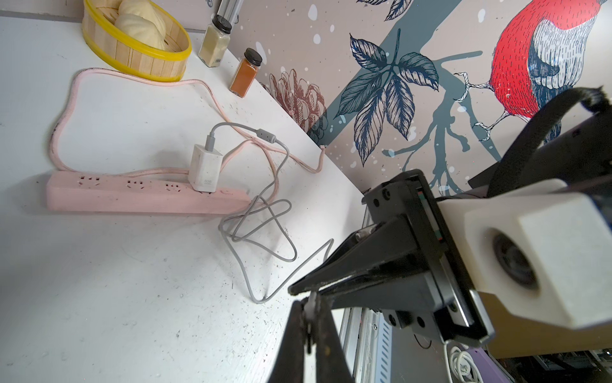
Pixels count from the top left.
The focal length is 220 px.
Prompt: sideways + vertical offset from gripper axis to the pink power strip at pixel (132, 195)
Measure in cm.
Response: left 20.9; down 3.9

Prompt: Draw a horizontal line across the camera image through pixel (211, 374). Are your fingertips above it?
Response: yes

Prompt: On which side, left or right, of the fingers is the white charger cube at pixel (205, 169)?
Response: left

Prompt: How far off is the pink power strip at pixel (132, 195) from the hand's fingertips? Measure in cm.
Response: 27.0

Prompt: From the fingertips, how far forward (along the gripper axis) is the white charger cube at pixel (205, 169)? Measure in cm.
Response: 22.8

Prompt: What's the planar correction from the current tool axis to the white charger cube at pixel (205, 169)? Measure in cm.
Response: left 14.5; down 3.2

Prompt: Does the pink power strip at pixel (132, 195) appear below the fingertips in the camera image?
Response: no

